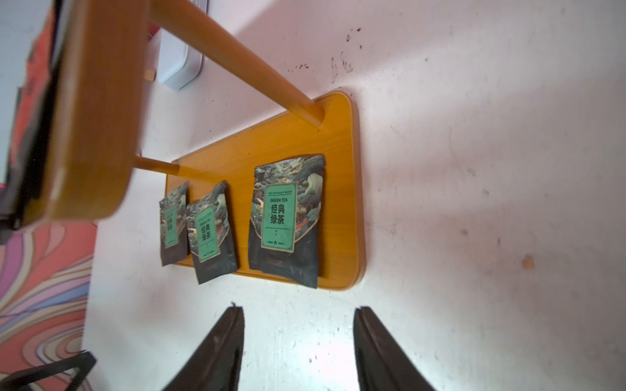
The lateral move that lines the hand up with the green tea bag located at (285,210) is 1.5 cm left.
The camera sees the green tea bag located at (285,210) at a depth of 17.5 cm.
